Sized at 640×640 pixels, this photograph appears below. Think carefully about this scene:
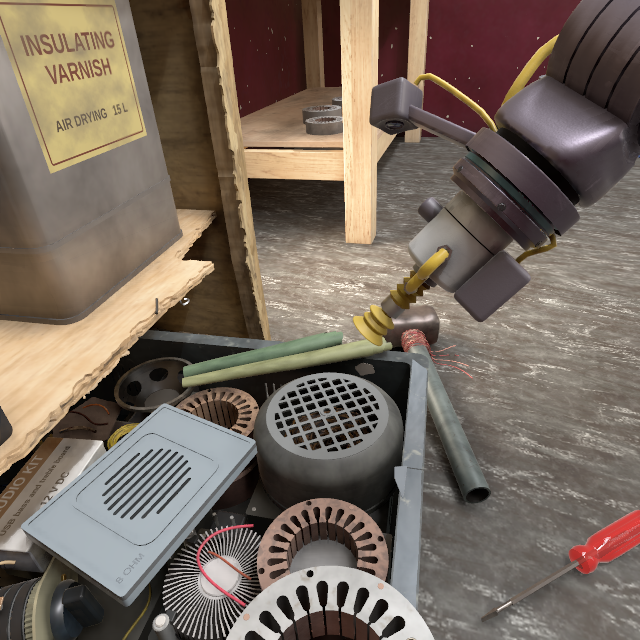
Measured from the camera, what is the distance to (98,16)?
17.72 inches

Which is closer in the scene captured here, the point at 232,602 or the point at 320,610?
the point at 320,610

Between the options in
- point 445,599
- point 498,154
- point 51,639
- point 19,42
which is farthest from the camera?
point 445,599

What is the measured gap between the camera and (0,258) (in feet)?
1.396

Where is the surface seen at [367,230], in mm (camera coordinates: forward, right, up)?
(1212, 123, 233)

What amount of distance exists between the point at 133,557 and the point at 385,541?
0.200 meters

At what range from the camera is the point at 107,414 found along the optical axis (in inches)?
21.26

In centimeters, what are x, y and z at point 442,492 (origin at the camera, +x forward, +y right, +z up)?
(58.2, 15.3, -21.5)

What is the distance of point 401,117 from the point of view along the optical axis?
27.2 centimetres

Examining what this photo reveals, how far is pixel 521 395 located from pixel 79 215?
0.645 m

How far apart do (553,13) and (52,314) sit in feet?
7.438

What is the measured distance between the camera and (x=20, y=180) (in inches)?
15.09

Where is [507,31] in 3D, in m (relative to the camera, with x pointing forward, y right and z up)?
(1.978, 0.795, 1.224)

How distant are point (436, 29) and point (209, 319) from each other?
1892 mm

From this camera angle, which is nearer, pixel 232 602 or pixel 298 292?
pixel 232 602

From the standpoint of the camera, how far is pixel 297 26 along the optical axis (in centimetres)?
210.9

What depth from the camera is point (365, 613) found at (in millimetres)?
291

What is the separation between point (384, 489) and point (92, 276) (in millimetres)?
360

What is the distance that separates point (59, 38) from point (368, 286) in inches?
29.03

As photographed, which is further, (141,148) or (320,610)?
(141,148)

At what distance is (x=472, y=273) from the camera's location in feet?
0.840

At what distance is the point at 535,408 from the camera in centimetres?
69.6

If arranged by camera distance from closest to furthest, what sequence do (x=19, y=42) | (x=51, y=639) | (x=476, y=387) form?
(x=51, y=639) → (x=19, y=42) → (x=476, y=387)
